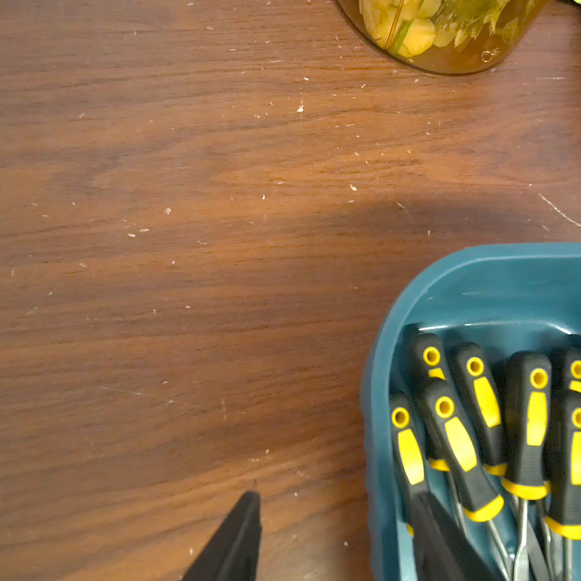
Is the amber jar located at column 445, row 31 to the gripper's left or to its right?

right

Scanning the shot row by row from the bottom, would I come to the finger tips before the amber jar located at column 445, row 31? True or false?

true

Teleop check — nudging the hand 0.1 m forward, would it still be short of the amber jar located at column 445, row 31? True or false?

true

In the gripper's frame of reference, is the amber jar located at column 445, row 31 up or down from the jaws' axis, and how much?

0.136 m up

